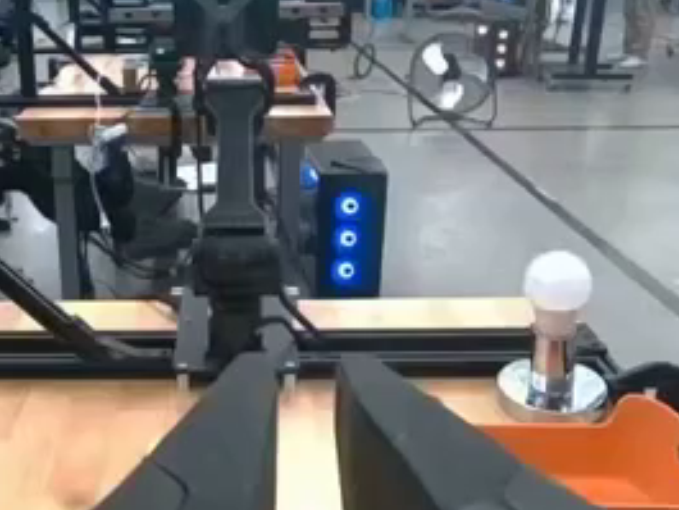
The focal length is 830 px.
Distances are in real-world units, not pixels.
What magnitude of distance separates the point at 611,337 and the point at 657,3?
3.458 m

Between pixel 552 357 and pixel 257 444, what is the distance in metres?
0.753

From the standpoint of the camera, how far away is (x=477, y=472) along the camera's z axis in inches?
2.93

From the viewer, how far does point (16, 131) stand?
2.198m

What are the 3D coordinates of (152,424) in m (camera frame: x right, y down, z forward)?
(-0.168, 0.151, 0.726)

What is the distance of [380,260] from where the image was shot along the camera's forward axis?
319.4cm

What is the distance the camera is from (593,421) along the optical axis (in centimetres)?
78.0

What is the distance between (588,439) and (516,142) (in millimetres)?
4504

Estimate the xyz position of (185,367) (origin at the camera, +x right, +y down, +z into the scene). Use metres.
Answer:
(-0.153, 0.111, 0.805)

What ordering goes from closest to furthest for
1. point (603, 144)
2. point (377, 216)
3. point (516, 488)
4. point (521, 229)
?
point (516, 488) → point (377, 216) → point (521, 229) → point (603, 144)

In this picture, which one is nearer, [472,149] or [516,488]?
[516,488]

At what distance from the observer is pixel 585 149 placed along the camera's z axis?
5029mm

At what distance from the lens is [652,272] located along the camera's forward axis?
3.495 m

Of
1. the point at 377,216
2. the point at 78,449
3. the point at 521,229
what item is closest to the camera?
the point at 78,449

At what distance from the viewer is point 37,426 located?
2.318 ft

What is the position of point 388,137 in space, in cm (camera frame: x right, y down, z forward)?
(26.4, -69.1, 497.5)

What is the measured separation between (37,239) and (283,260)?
241.2 centimetres

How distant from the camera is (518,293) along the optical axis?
3110mm

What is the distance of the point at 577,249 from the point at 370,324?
2.804 metres

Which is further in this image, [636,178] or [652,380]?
[636,178]

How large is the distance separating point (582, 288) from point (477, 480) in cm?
72.4

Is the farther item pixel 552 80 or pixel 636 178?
pixel 552 80

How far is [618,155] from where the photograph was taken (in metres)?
5.037
